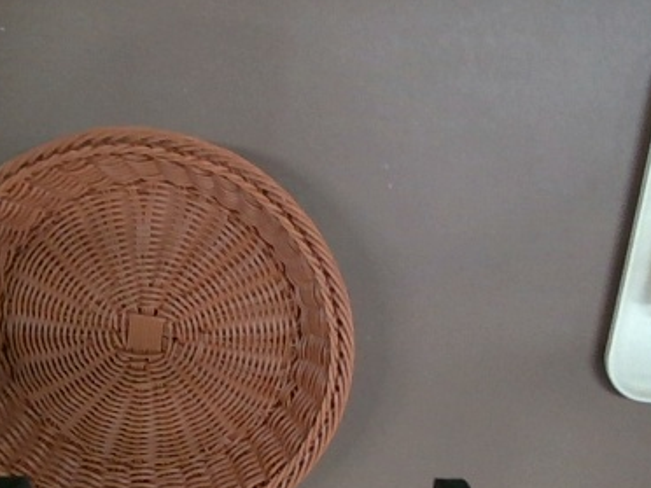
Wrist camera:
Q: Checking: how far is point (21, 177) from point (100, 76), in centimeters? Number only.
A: 9.6
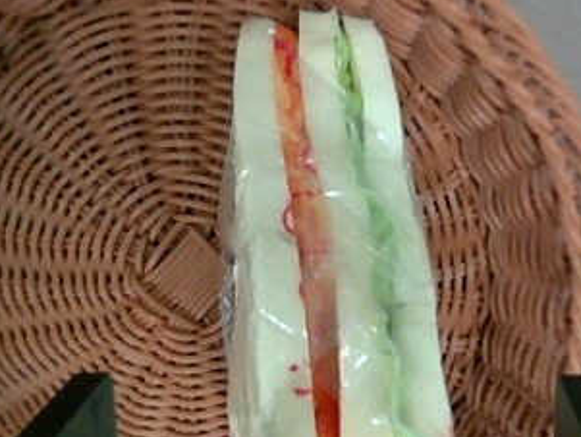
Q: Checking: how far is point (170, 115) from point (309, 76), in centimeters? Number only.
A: 7.2
